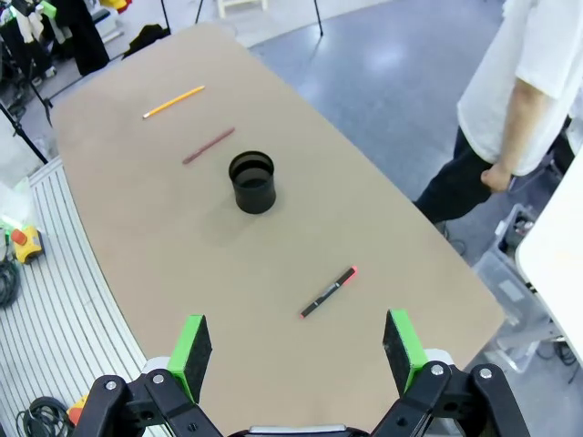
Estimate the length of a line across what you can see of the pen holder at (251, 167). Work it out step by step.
Physical size ≈ 11.9 cm
Opposite edges: (250, 151), (254, 213)
Size in the image = √((254 − 250)² + (213 − 151)²) = 62 px
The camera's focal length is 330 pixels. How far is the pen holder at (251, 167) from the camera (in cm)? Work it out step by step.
Depth = focal length × physical size / size in the image = 330 × 11.9 / 62 = 63.3 cm
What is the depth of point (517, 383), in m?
1.302
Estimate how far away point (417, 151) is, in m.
1.878
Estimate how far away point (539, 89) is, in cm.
51.9
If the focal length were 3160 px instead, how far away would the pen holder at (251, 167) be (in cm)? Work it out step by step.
Depth = focal length × physical size / size in the image = 3160 × 11.9 / 62 = 606.5 cm
